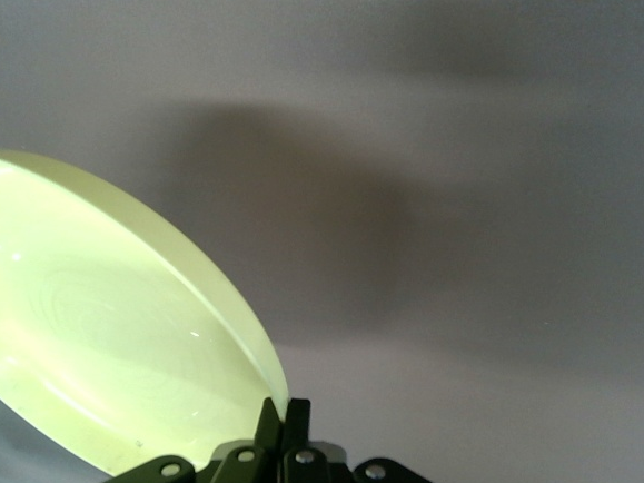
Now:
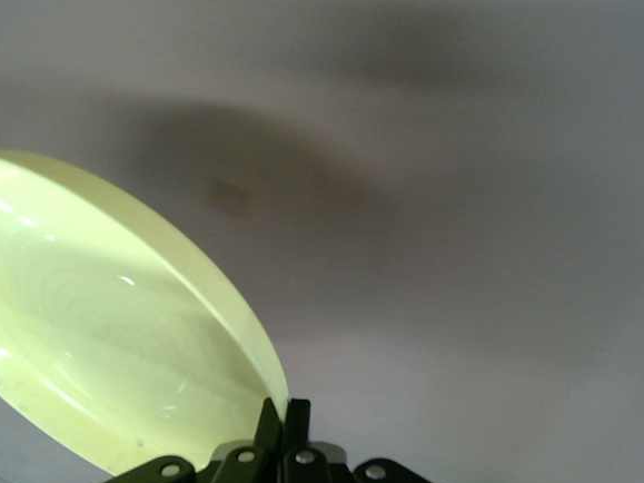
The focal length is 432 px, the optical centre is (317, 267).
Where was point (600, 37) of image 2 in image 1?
[250, 98]
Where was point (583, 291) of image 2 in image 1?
[329, 299]
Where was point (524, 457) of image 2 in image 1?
[352, 452]
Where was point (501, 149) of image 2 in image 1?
[221, 187]
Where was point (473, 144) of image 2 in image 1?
[201, 184]
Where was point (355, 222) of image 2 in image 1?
hidden
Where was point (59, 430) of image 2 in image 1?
moved
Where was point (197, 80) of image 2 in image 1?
[6, 147]
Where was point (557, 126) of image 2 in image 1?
[252, 166]
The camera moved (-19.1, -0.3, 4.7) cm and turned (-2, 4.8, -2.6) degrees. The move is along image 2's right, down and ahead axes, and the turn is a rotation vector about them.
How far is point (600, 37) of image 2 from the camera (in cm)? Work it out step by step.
Same point in image 1: (250, 98)
Lens distortion: small
Corrected for the turn = (250, 98) rotated by (2, -4.8, 2.6) degrees = (219, 74)
Parallax in x = 219 - 600 = -381 px
Pixels from centre = 219 - 317 = -98 px
Depth = (focal length * move right - pixels from centre * move ahead) / parallax = (432 * (-19.1) - (-98) * 4.7) / (-381) = (-8251.2 - (-460.6)) / (-381) = -7790.6 / (-381) = 20.4 cm
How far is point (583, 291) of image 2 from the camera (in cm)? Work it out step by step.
Same point in image 1: (329, 299)
Lens distortion: small
Corrected for the turn = (329, 299) rotated by (2, -4.8, 2.6) degrees = (292, 284)
Parallax in x = 292 - 583 = -291 px
Pixels from centre = 292 - 317 = -25 px
Depth = (focal length * move right - pixels from centre * move ahead) / parallax = (432 * (-19.1) - (-25) * 4.7) / (-291) = (-8251.2 - (-117.5)) / (-291) = -8133.7 / (-291) = 28.0 cm
